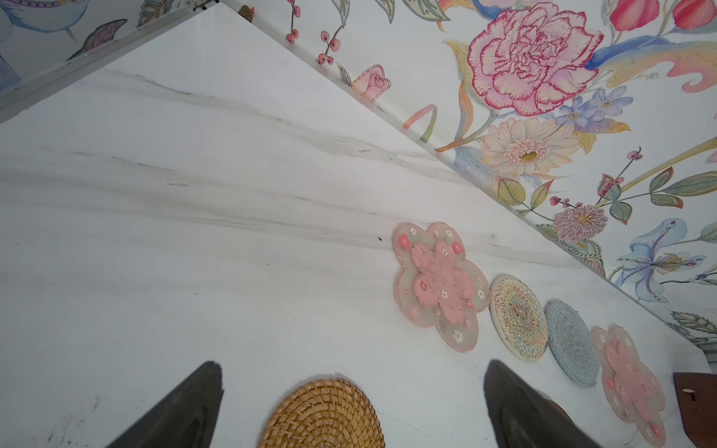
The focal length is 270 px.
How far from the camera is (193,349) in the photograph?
0.20m

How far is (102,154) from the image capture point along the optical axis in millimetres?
229

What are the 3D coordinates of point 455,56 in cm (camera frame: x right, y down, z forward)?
(13.7, -22.2, 38.7)

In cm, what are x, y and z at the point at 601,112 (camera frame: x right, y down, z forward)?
(34.0, -14.6, 38.7)

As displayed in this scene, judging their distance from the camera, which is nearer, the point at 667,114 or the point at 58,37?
the point at 58,37

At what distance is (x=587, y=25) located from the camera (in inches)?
12.91

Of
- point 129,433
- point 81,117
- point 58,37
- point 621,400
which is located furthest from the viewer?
point 621,400

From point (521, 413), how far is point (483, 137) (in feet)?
1.49

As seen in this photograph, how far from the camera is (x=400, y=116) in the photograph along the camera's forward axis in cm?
47.1

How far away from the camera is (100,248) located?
0.20 meters

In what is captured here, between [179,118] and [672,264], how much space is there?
0.84 metres

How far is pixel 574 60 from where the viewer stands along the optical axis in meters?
0.35

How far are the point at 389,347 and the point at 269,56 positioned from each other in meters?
0.38

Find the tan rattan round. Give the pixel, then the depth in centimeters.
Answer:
(321,429), 21.6 centimeters

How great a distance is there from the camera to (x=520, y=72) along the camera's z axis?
379mm

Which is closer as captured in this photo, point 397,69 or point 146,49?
point 146,49

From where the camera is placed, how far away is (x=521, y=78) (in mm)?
384

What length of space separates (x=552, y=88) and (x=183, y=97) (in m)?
0.47
